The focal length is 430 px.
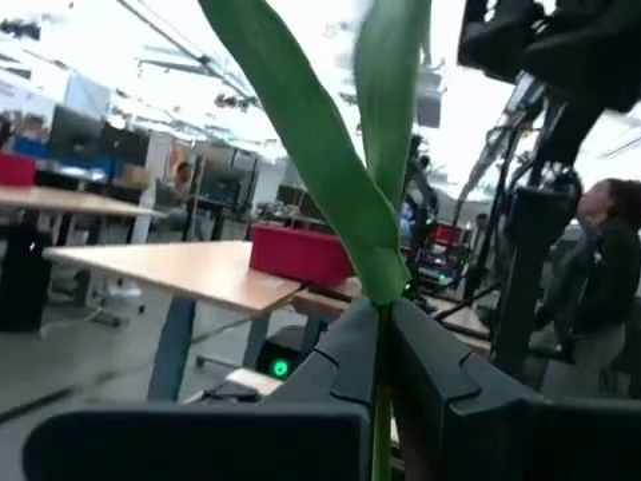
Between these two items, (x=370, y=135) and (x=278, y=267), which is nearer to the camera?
(x=370, y=135)

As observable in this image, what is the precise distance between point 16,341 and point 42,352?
0.204m

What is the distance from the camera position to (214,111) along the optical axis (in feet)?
17.189

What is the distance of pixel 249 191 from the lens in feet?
17.775

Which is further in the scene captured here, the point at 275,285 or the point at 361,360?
the point at 275,285

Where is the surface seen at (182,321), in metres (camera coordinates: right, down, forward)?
(-0.498, 0.293, 1.591)

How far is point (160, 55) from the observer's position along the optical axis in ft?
16.105

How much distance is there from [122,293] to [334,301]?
2.787 m

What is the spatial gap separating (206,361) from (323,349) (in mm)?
3034

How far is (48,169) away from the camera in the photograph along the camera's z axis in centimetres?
370.6

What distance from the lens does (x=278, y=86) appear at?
0.298 feet

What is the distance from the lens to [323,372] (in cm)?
6.7

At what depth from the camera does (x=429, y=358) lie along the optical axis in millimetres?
71

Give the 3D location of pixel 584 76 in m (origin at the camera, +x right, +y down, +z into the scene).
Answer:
(0.147, -0.091, 0.233)

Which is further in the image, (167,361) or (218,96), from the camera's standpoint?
(218,96)

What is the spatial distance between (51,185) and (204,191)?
5.718ft

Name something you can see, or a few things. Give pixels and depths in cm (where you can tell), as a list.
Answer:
- person [601,254]
- leaves [329,147]: 9.4 cm

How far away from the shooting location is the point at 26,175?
286.6 centimetres
